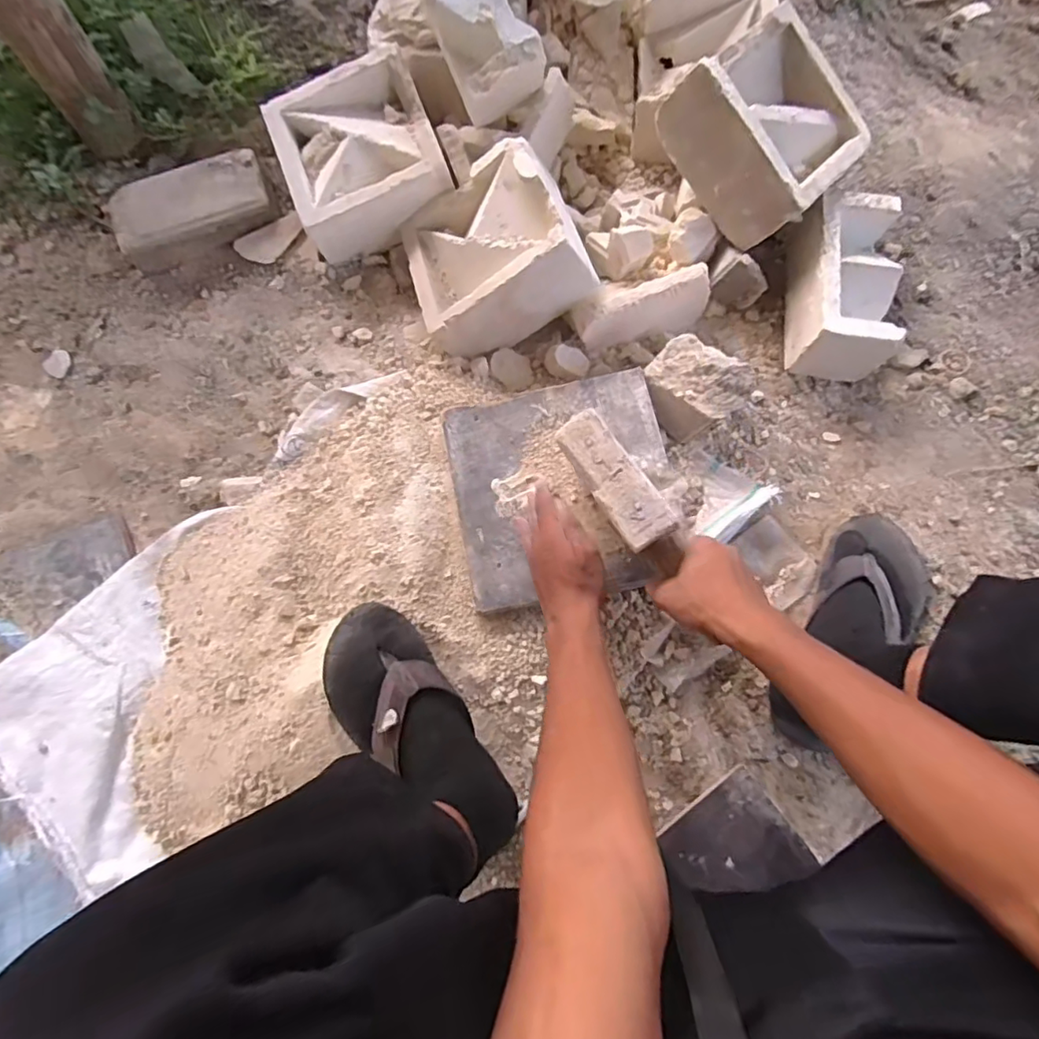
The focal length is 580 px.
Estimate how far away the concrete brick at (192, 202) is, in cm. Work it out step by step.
Opposite edges: (115, 238), (265, 184)
True size ≈ 22.7 cm
Size in pixels = √((265 − 115)² + (238 − 184)²) = 159 px
Distance = focal length × true size / size in pixels = 580 × 22.7 / 159 = 82.8 cm
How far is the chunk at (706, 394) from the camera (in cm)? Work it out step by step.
Opposite edges: (657, 421), (749, 366)
True size ≈ 12.7 cm
Size in pixels = √((749 − 657)² + (421 − 366)²) = 107 px
Distance = focal length × true size / size in pixels = 580 × 12.7 / 107 = 68.8 cm
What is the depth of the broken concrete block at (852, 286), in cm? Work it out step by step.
Opposite edges: (845, 194), (844, 382)
True size ≈ 23.7 cm
Size in pixels = √((845 − 844)² + (382 − 194)²) = 188 px
Distance = focal length × true size / size in pixels = 580 × 23.7 / 188 = 73.1 cm
